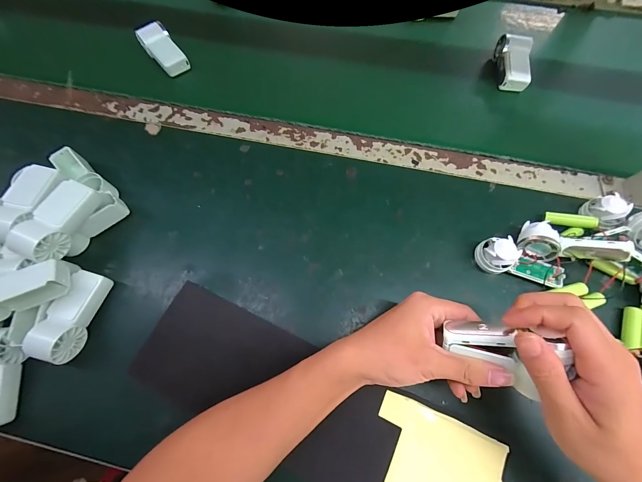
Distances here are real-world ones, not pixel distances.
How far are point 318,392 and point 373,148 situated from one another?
318mm

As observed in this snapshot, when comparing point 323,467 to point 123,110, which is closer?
point 323,467

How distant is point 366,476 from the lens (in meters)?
0.26

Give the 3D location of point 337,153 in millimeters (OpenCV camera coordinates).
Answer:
(23, -125, 401)

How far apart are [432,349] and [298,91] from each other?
20.45 inches

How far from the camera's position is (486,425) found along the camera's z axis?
0.923 ft

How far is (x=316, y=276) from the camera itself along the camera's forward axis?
0.34m

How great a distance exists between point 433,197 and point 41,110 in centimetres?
60.5

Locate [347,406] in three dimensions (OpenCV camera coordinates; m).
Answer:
(0.027, 0.166, 0.283)

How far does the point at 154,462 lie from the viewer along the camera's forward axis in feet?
0.73

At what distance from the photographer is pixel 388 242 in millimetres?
351

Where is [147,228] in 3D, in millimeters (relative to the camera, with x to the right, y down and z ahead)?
(-222, -16, 362)

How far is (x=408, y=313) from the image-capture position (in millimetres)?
253

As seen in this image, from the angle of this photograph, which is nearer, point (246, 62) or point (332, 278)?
point (332, 278)

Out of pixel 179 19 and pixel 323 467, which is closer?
pixel 323 467

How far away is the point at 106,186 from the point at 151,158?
0.255 feet

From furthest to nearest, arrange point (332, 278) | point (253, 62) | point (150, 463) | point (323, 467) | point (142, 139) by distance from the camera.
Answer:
point (253, 62) → point (142, 139) → point (332, 278) → point (323, 467) → point (150, 463)

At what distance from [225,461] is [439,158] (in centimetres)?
41.3

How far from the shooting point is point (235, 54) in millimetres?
513

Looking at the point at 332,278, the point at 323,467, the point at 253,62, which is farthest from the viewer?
the point at 253,62

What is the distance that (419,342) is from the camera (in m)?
0.24

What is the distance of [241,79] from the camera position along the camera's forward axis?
53.8 centimetres

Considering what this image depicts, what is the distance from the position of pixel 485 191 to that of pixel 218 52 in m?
0.51
